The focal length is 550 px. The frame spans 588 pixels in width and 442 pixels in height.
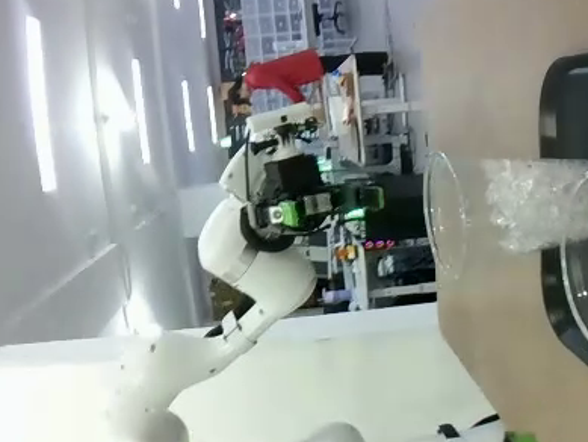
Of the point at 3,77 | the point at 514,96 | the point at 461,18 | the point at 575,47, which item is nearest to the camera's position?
the point at 575,47

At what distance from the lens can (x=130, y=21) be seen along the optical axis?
3.914m

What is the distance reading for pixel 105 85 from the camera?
3.484 meters

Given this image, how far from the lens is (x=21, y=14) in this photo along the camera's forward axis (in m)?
2.575

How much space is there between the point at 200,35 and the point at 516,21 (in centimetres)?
488.1

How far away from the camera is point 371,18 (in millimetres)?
4773

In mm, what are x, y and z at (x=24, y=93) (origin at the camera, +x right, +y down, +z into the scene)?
(-1378, -687, 2576)

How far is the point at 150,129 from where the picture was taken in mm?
4209

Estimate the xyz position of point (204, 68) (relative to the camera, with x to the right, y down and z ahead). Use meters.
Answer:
(-0.844, -1.456, 5.089)

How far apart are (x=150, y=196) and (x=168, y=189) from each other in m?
0.375

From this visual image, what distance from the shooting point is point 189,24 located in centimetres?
496.3

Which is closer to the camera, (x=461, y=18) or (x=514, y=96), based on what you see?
(x=514, y=96)

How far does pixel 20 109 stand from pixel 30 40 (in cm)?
44.4

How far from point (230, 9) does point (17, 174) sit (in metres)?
3.192

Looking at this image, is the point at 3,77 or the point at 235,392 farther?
the point at 3,77

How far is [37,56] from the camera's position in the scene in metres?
2.721

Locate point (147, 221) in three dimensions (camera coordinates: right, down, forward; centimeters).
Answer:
(-109.4, -0.8, 402.6)

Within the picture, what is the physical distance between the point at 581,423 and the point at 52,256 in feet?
8.734

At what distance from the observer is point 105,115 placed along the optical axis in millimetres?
3445

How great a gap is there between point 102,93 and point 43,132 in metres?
0.807

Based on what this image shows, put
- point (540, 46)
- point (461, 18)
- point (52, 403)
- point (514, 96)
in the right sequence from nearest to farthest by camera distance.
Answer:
point (540, 46)
point (514, 96)
point (461, 18)
point (52, 403)

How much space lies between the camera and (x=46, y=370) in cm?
135.3
